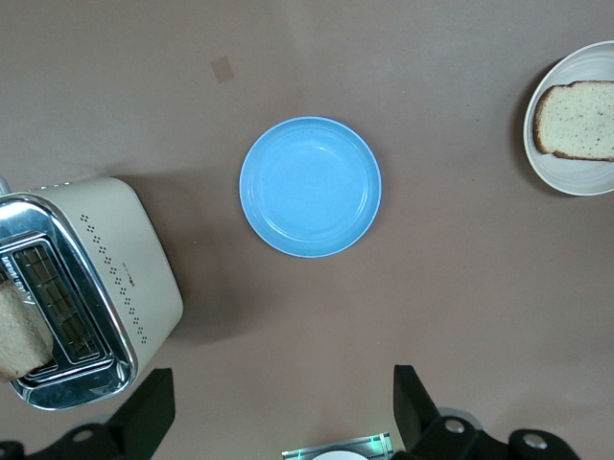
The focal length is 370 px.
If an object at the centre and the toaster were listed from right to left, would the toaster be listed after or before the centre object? after
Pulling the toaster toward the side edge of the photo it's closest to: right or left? left
